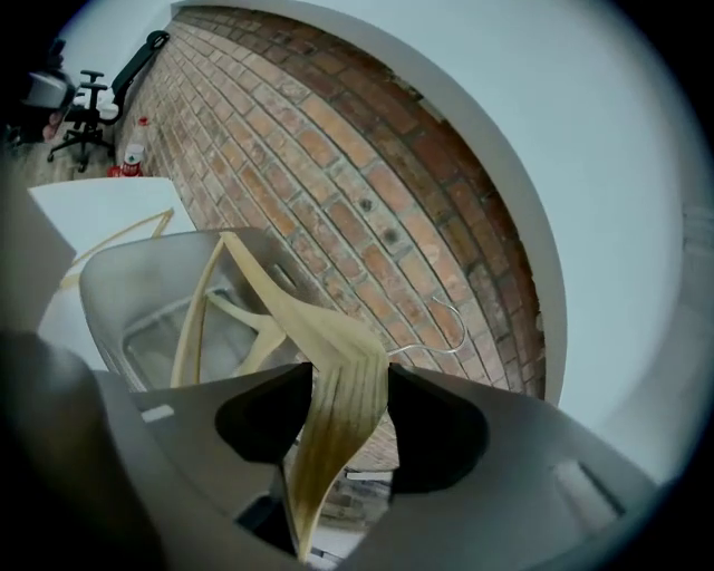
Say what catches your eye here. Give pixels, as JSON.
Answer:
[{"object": "container", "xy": [112, 278]}, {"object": "hanger", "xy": [278, 307]}]

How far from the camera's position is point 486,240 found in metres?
0.305

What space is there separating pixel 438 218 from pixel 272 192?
0.384 m

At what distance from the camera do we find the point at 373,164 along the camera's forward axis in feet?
0.997

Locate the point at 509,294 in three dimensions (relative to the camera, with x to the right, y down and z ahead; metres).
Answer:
(0.386, 0.032, 0.329)

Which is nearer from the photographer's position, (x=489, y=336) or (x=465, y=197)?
(x=465, y=197)

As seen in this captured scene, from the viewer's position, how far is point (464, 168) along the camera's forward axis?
0.269m

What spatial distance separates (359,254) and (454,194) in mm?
240

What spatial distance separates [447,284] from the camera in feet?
1.164

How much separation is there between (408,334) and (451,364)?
177 mm

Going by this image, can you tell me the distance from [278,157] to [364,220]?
260 millimetres

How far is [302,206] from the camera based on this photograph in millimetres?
358

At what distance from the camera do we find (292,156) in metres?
0.322

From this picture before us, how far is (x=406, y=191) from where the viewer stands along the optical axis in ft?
1.016

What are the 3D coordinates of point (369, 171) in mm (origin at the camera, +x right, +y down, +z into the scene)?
(34, -228, 310)

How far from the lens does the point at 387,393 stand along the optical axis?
0.295ft

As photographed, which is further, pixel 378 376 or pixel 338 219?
pixel 338 219

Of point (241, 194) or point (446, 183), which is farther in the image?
point (241, 194)
